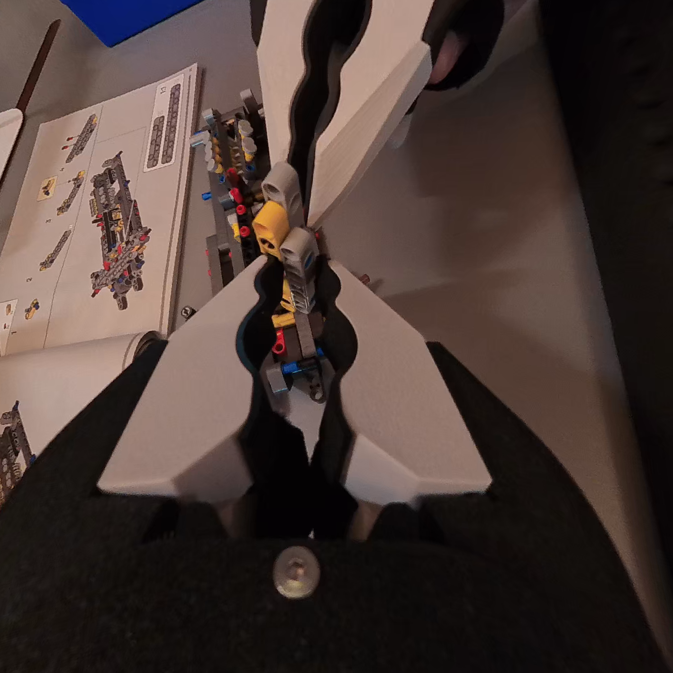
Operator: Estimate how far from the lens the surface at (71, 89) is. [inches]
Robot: About 14.4 inches.
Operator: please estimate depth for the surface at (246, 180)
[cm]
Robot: Estimated at 23.5 centimetres.
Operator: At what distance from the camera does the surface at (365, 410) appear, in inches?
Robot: Its depth is about 3.1 inches.
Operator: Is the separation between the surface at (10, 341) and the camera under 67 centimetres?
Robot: Yes.
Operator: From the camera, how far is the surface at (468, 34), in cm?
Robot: It's roughly 12.7 centimetres from the lens.
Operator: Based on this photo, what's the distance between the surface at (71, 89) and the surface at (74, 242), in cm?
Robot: 21.4 centimetres or so.
